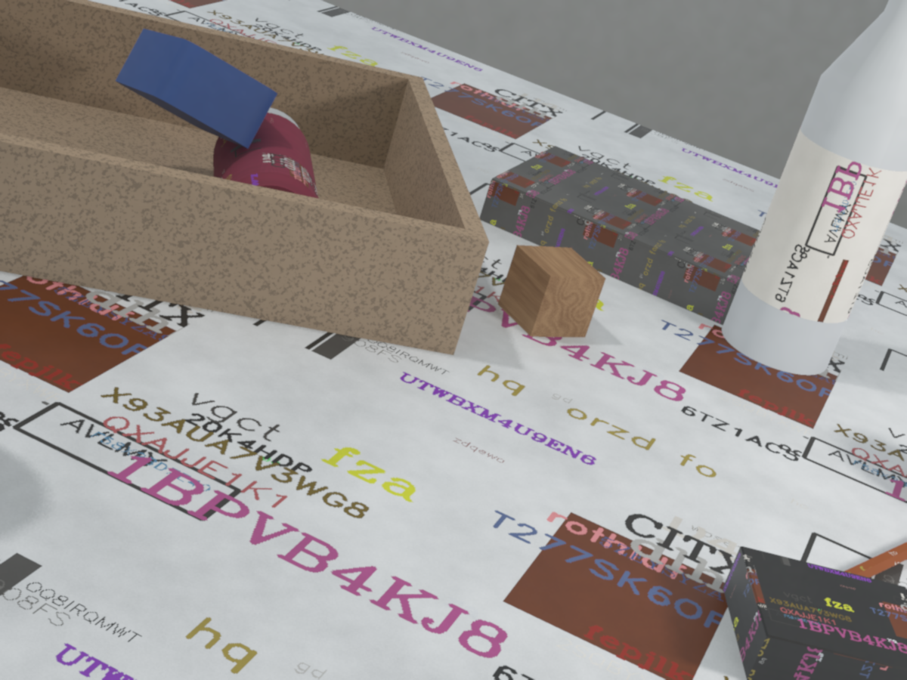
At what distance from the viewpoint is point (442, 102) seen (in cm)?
139.2

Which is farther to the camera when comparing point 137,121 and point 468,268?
point 137,121

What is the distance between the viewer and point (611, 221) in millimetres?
1131

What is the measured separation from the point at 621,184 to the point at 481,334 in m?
0.288

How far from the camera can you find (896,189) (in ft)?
3.325

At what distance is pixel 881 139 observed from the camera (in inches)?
38.91

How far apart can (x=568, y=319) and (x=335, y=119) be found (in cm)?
27.1

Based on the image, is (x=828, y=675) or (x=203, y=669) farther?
(x=828, y=675)

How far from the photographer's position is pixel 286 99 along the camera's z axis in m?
1.149

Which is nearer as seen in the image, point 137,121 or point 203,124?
point 203,124

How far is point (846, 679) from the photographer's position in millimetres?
715

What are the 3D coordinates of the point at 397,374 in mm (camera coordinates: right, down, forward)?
(-31, 19, 894)

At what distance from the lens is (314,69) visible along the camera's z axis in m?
1.141

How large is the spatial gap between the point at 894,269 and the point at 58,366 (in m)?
0.780

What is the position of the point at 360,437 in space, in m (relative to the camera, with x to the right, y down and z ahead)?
(-0.048, 0.050, 0.818)

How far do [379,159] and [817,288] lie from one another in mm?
343

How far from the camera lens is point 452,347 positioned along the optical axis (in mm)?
934

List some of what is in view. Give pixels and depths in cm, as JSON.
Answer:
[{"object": "tray", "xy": [196, 87], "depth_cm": 93.8}]
